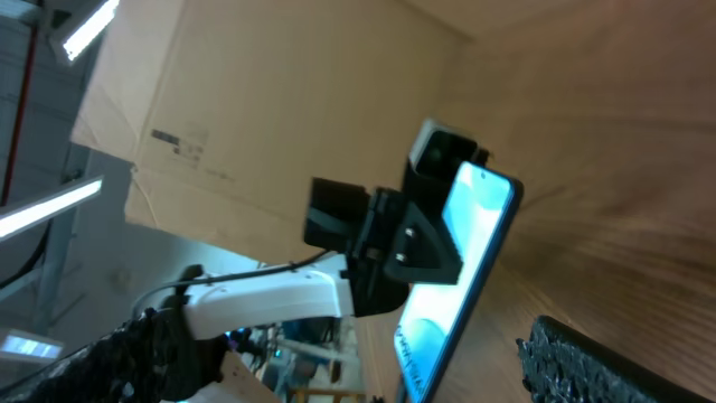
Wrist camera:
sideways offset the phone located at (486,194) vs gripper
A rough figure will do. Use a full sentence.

I need to move sideways to line up with the phone located at (486,194), and the move is 8 centimeters right.

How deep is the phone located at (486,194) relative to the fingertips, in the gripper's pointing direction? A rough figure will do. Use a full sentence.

The phone located at (486,194) lies ahead of the gripper tips, along the gripper axis, by 13 centimeters.

